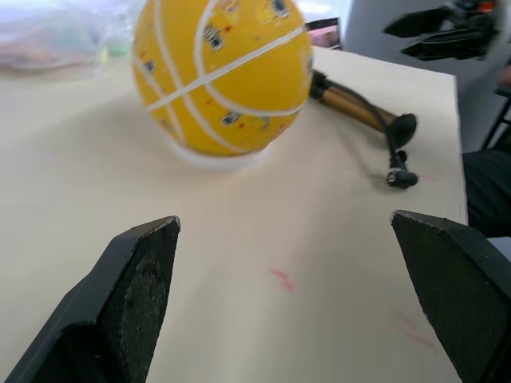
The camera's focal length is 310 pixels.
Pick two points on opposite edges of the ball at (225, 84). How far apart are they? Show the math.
Actual span: about 15.8 cm
Opposite edges: (136, 84), (310, 84)
Span in the image = 310 - 136 = 174 px
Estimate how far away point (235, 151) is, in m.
0.303
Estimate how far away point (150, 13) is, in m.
0.251
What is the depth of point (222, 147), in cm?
29.3
